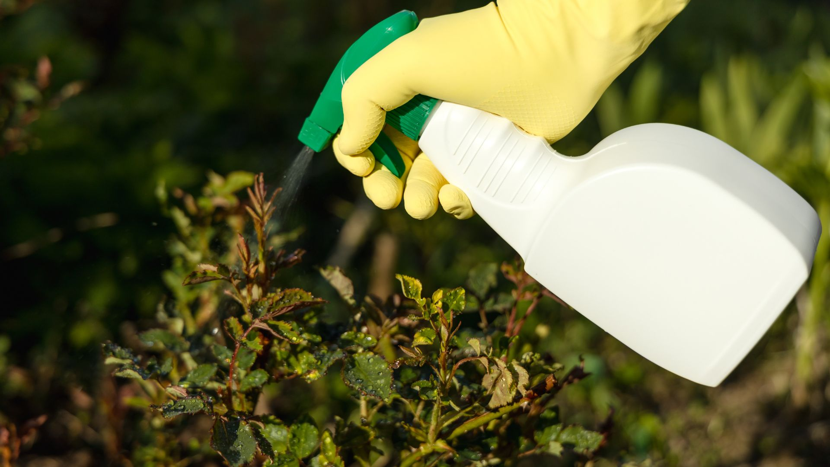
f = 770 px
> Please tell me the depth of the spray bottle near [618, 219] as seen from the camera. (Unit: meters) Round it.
0.39
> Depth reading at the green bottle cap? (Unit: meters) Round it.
0.43
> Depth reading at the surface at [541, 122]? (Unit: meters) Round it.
0.43
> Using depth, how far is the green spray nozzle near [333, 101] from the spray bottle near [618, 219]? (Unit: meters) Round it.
0.17
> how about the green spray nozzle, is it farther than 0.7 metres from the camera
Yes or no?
No
